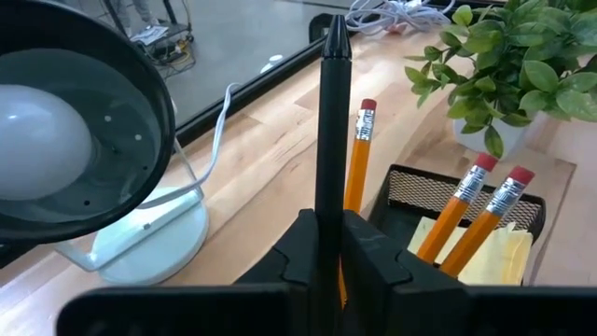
Please determine how far apart the spot at pixel (277, 259) and the thin black pen at (330, 121) are. Measure in inches. A rough figure will do.
2 inches
Determine the distance from the spot at pixel (404, 211) to the spot at pixel (237, 273).
a. 1 inch
b. 2 inches
c. 3 inches
d. 6 inches
d
What is the depth value of the thin black pen at (330, 121)?
a. 4 inches
b. 2 inches
a
Depth estimate for the spot at pixel (550, 172), please.
a. 16 inches
b. 5 inches
c. 7 inches
d. 11 inches
d
I need to know: is the spot at pixel (237, 273) over 20 inches from the camera?
a. Yes
b. No
b
Guess how far the spot at pixel (277, 259) is from the lens. Measure in inches. A rough figure will do.
3 inches
distance from the spot at pixel (492, 264) to the spot at pixel (550, 172)?
a. 6 inches
b. 3 inches
c. 11 inches
d. 20 inches
a
does the spot at pixel (229, 125) sit closer to the lens than the spot at pixel (404, 211) does
a. No
b. Yes
a
